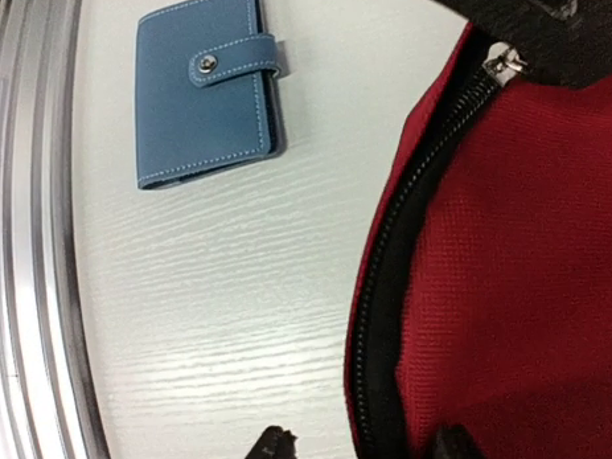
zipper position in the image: (376, 292)
